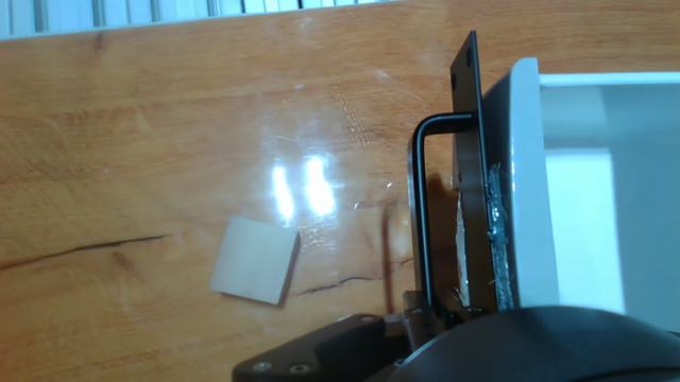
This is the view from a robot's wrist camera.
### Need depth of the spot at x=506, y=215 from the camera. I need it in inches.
It's about 6.1 inches away.

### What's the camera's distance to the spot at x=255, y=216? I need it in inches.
About 14.5 inches from the camera.

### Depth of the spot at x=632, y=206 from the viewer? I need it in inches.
Its depth is about 9.9 inches.

